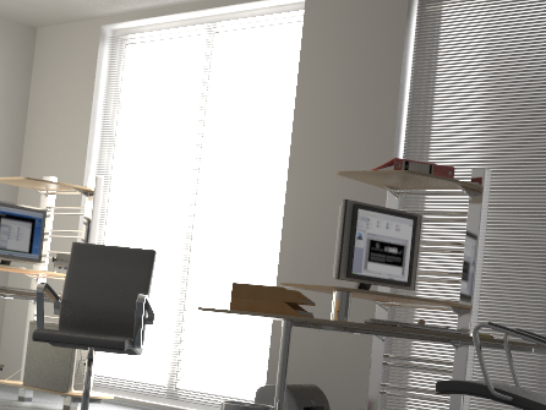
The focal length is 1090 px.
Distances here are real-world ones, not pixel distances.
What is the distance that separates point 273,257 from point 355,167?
944 mm

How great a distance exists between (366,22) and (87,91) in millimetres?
2600

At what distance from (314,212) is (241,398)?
136cm

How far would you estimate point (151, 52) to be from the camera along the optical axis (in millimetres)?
8320

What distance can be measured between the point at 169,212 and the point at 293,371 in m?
1.78

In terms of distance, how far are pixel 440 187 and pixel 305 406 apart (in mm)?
1488

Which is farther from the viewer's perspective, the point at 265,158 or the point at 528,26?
the point at 265,158

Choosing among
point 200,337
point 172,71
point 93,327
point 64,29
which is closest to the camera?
point 93,327

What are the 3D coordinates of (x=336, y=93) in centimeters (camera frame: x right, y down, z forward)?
(40, -72, 712)

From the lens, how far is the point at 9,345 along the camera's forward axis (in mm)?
8755

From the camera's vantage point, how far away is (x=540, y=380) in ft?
19.9

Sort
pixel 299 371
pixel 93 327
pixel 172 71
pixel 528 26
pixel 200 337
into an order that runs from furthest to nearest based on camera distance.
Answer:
pixel 172 71 > pixel 200 337 > pixel 299 371 > pixel 528 26 > pixel 93 327

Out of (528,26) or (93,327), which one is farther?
(528,26)

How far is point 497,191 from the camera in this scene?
640cm

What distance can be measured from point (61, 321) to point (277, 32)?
2.86 meters

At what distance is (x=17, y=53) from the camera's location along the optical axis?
897cm

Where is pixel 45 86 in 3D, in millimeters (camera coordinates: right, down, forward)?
(-1884, -986, 8954)

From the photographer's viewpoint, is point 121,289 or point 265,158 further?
point 265,158

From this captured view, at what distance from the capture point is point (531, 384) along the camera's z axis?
608 cm

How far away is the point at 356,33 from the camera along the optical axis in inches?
279

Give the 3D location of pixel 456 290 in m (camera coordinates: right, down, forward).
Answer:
(1.07, 0.51, 6.45)

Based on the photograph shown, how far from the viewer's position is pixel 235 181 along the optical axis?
777 centimetres

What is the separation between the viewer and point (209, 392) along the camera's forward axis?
7.62m
